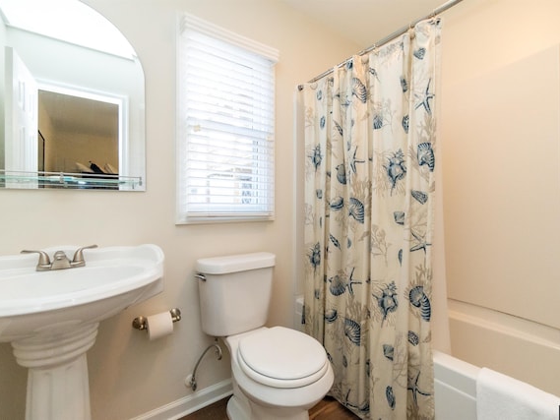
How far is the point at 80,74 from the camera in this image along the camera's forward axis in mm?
1152

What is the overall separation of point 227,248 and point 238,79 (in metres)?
1.00

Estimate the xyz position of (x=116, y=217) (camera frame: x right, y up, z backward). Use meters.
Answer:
(-0.75, -0.04, -1.22)

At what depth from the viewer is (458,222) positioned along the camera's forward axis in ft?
5.06

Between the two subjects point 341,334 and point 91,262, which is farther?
point 341,334

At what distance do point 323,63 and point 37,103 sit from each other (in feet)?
5.45

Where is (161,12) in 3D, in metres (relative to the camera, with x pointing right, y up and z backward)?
(-0.58, 0.98, -1.30)

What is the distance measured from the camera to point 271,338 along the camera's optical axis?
120cm

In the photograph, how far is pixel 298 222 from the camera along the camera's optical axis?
1.75m

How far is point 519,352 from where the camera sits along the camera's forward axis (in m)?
1.25

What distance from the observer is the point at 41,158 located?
1081 millimetres

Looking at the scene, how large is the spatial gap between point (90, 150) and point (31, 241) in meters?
0.43

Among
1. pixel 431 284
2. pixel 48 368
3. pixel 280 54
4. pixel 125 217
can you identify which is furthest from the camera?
pixel 280 54

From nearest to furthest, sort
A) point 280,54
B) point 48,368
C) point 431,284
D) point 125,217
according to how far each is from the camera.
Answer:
1. point 48,368
2. point 431,284
3. point 125,217
4. point 280,54

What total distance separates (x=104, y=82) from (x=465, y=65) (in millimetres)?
2120

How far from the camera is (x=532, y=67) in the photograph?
1.26 meters

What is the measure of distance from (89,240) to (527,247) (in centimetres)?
214

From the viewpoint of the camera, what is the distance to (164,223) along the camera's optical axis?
133 centimetres

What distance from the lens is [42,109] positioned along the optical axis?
1087 mm

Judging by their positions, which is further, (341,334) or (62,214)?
(341,334)

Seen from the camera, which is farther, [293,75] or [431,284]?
[293,75]

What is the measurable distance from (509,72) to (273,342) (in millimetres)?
1900

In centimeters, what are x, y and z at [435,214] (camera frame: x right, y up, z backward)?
(65, -2, -103)
